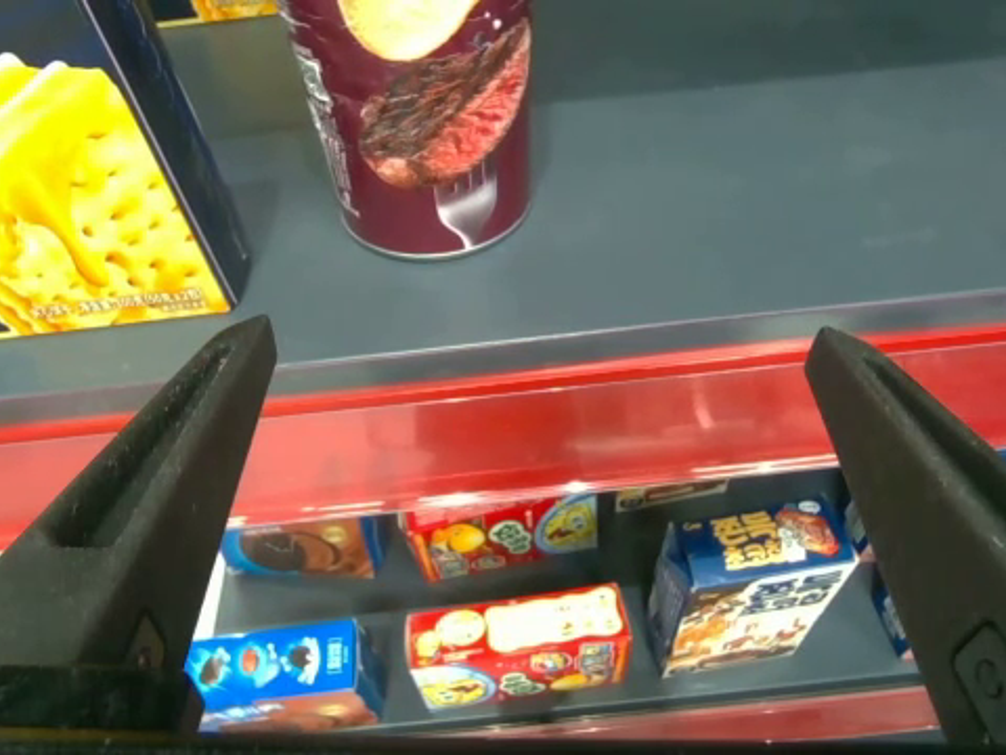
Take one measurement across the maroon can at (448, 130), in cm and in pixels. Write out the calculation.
Physical size ≈ 6.0 cm
Edges: (317, 130), (527, 130)
Size in the image = 527 - 317 = 210 px
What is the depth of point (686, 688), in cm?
47.8
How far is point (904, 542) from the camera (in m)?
0.094
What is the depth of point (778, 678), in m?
0.478
